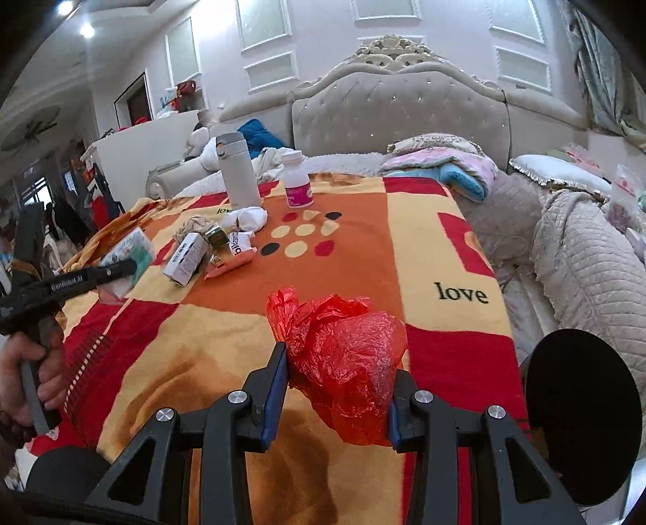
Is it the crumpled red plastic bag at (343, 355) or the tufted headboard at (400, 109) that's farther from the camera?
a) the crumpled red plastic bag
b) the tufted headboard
b

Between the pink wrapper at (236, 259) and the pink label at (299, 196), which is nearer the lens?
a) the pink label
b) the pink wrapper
b

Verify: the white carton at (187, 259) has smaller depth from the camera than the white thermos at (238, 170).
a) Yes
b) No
a

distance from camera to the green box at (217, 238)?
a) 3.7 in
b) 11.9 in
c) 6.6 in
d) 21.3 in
b

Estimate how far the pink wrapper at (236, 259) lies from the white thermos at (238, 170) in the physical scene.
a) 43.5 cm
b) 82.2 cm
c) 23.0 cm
c

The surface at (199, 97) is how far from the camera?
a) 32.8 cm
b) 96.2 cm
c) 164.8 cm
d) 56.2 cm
c

